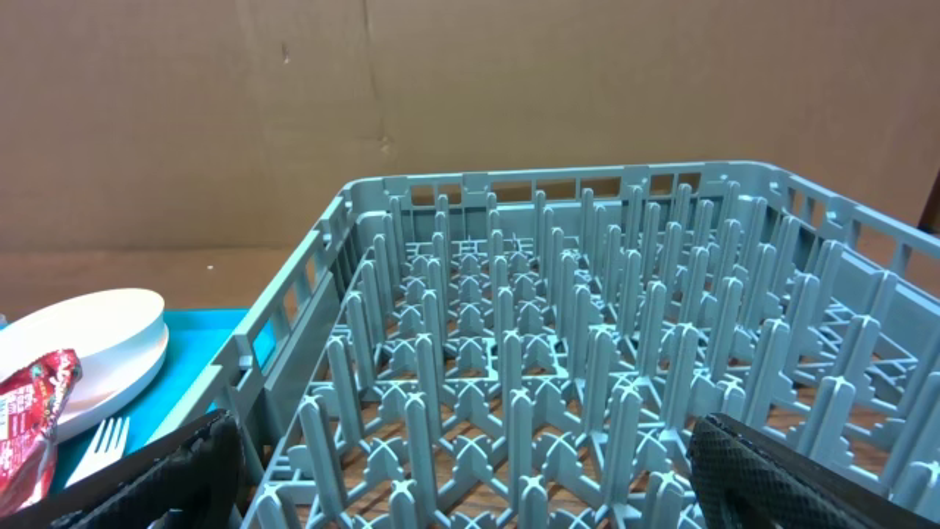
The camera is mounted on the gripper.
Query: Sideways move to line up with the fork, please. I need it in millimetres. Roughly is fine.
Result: Looks like 249 millimeters to the left.
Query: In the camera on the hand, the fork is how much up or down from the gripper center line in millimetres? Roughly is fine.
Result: A correction of 179 millimeters down.
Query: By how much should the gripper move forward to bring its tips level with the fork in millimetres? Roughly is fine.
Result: Roughly 173 millimeters ahead of the tips.
